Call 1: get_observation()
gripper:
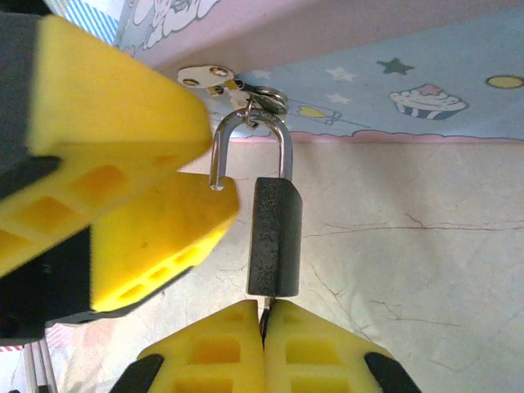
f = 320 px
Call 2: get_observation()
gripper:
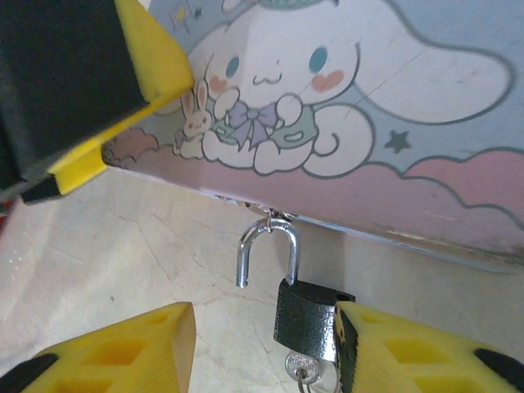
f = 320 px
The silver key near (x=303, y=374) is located 3 in from the end effector's fingertips.
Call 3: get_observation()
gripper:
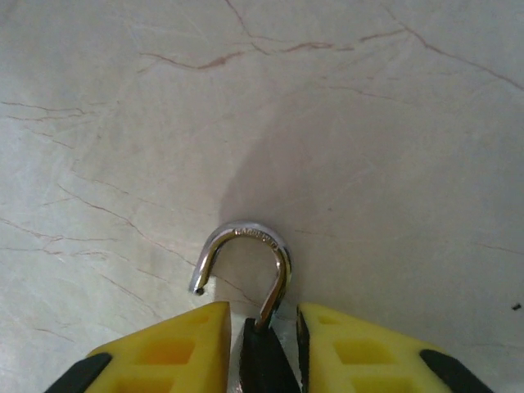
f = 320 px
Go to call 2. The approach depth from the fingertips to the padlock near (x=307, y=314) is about 1 in.
